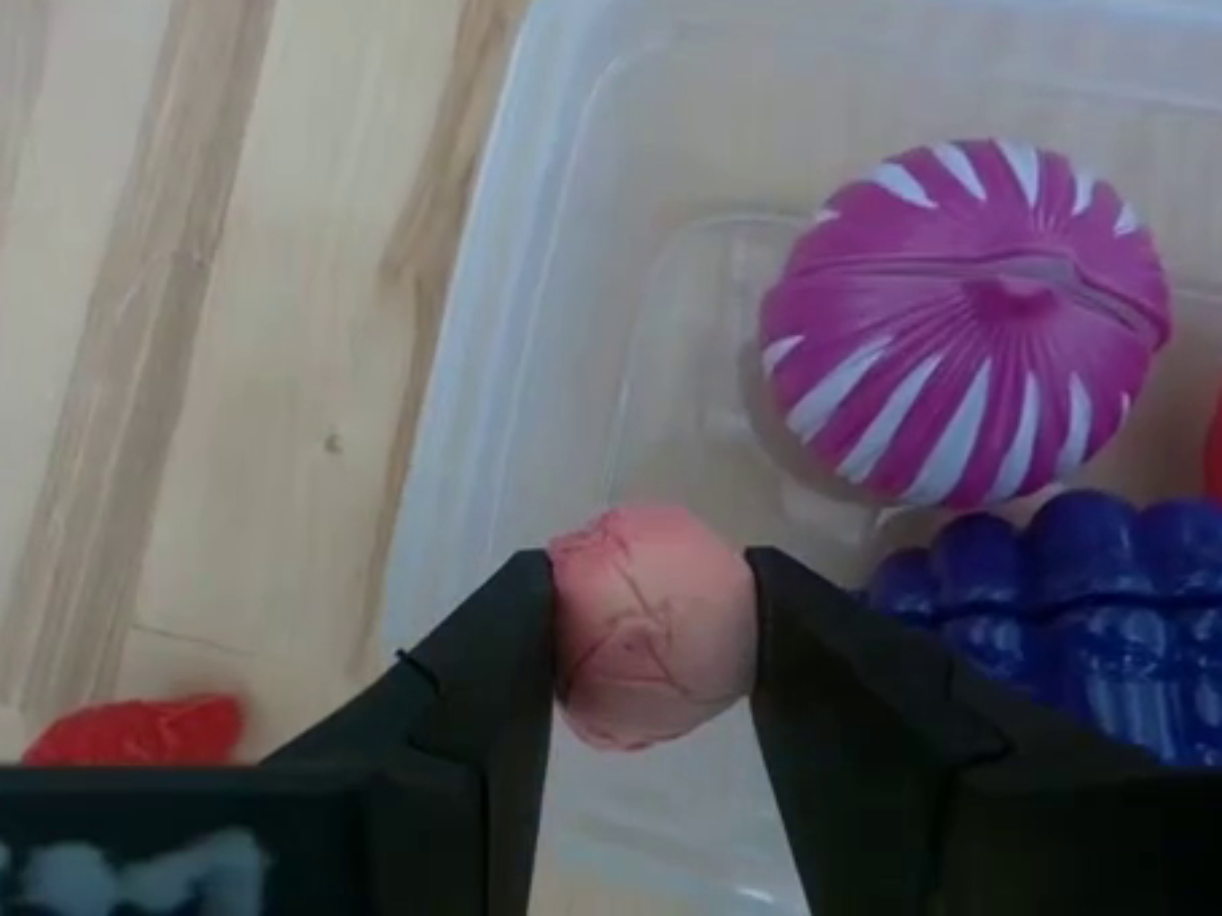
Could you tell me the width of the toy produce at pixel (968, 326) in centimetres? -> 5.0 centimetres
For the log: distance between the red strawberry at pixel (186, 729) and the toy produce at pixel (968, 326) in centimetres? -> 14.3 centimetres
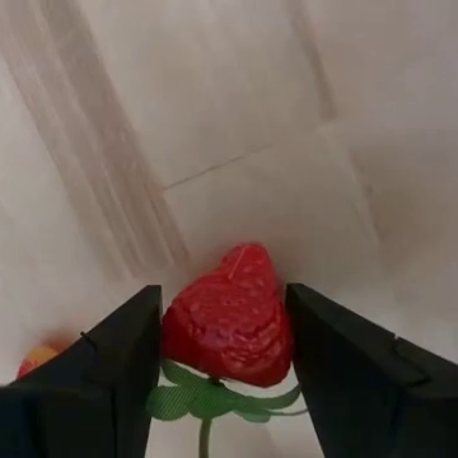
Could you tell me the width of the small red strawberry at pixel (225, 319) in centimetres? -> 2.7 centimetres
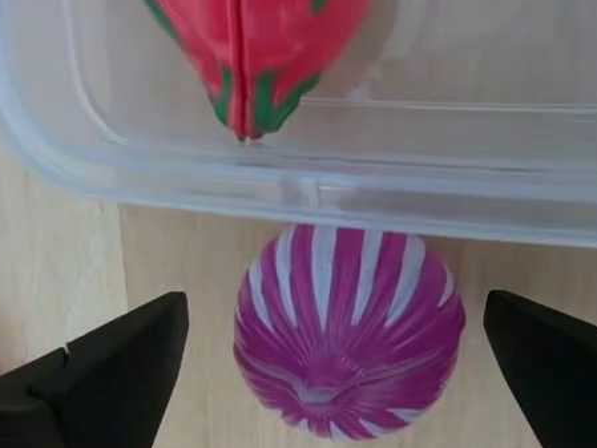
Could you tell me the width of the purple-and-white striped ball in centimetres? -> 4.9 centimetres
